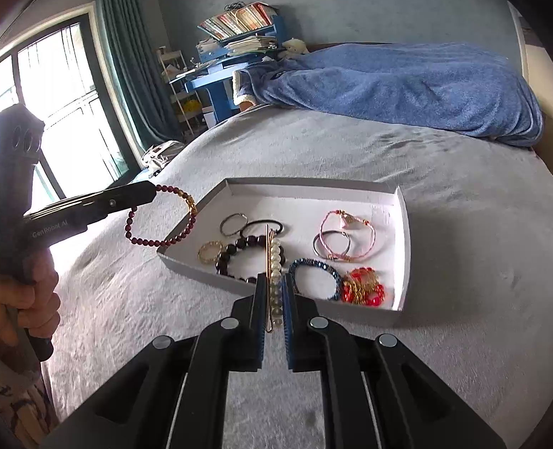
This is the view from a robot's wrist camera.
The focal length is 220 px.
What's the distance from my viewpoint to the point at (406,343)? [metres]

The point at (406,343) sits about 0.152 metres away.

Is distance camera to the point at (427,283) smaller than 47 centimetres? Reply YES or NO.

YES

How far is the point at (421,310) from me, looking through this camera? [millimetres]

Maybe 171 millimetres.

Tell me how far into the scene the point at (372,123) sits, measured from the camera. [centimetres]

It's 65.1 centimetres away.

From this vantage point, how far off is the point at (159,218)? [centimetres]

Depth: 39.0 centimetres.

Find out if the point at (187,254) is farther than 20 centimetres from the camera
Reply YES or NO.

YES

